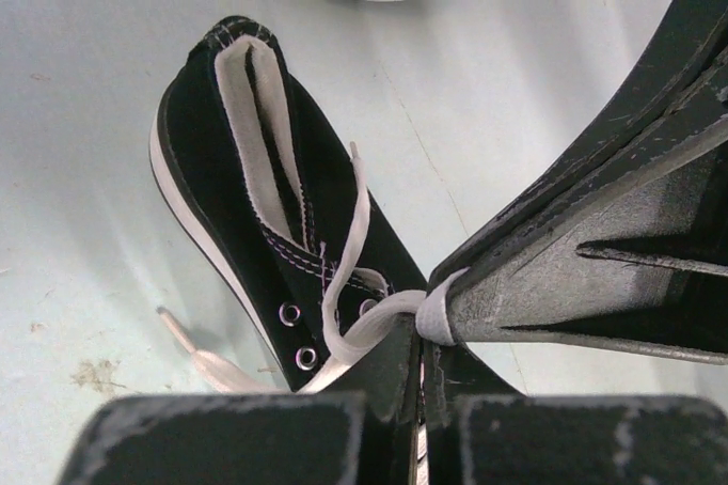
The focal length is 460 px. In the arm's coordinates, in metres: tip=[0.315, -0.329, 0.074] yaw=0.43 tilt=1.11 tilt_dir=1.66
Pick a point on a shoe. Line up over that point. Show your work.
Shoe: at (258, 175)
Going straight down, the gripper lands at: (422, 311)
Error right in the image ≈ -0.051 m
Error up in the image ≈ 0.041 m
Image right, in the arm's axes = (cos(yaw), sin(yaw)) = (cos(0.43), sin(0.43)) = (0.909, 0.417)
Image up, in the arm's axes = (-sin(yaw), cos(yaw)) = (-0.417, 0.909)
Move = error right * image right + error up * image up = -0.051 * (0.909, 0.417) + 0.041 * (-0.417, 0.909) = (-0.063, 0.016) m
Target = tip + move = (0.315, -0.329) + (-0.063, 0.016) = (0.252, -0.313) m
Distance to move = sqrt((-0.063)^2 + 0.016^2) = 0.065 m
Lined up already (within 0.02 m)? 0.065 >= 0.02, so no
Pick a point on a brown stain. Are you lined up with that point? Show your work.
Brown stain: at (92, 376)
Going straight down, the gripper lands at: (422, 311)
Error right in the image ≈ -0.090 m
Error up in the image ≈ -0.021 m
Image right, in the arm's axes = (cos(yaw), sin(yaw)) = (cos(0.43), sin(0.43)) = (0.909, 0.417)
Image up, in the arm's axes = (-sin(yaw), cos(yaw)) = (-0.417, 0.909)
Move = error right * image right + error up * image up = -0.090 * (0.909, 0.417) + (-0.021) * (-0.417, 0.909) = (-0.073, -0.057) m
Target = tip + move = (0.315, -0.329) + (-0.073, -0.057) = (0.242, -0.386) m
Distance to move = sqrt((-0.073)^2 + (-0.057)^2) = 0.093 m
Lined up (within 0.02 m)? 0.093 >= 0.02, so no
